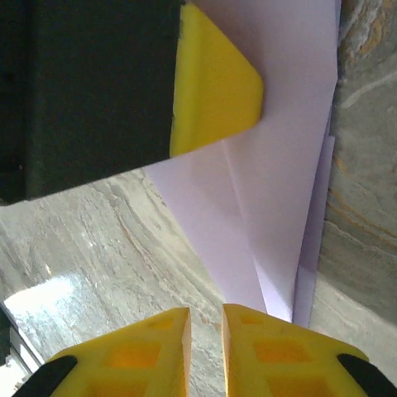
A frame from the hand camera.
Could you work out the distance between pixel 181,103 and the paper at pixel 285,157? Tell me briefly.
About 4.3 centimetres.

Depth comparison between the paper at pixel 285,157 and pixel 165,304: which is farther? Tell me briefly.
Farther: pixel 165,304

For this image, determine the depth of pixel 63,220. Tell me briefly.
Close to 20.4 centimetres.

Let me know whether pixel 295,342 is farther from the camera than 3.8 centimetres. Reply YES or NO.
YES

